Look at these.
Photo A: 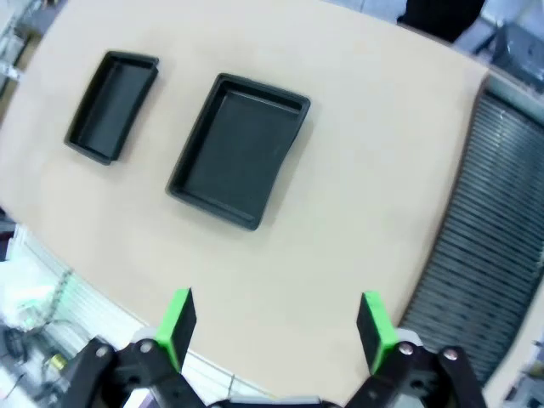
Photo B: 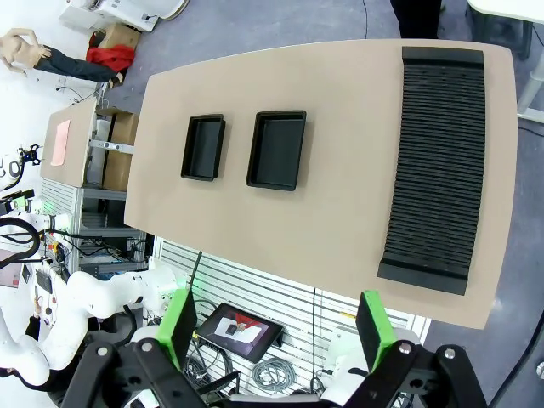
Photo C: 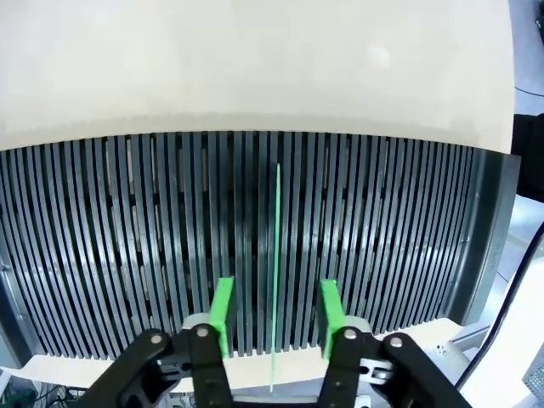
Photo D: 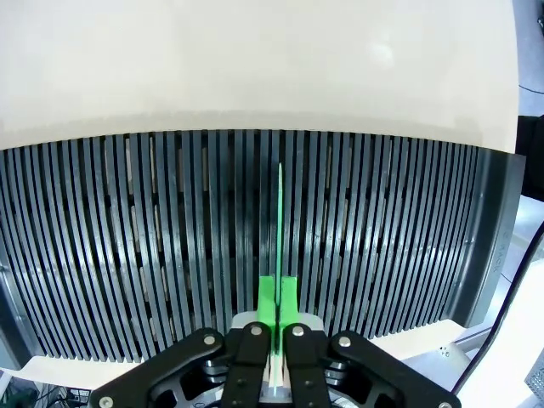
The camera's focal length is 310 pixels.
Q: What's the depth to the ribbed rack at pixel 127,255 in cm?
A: 18.9 cm.
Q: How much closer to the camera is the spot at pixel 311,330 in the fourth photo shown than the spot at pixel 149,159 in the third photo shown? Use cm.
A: 6.9 cm.
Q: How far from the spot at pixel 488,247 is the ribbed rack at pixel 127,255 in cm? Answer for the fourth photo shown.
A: 30.0 cm.
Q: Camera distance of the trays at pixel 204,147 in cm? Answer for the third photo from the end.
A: 87.5 cm.
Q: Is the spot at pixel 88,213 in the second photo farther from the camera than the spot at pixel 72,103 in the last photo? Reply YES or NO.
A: YES.
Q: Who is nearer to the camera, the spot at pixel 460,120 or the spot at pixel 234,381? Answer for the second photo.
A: The spot at pixel 460,120.
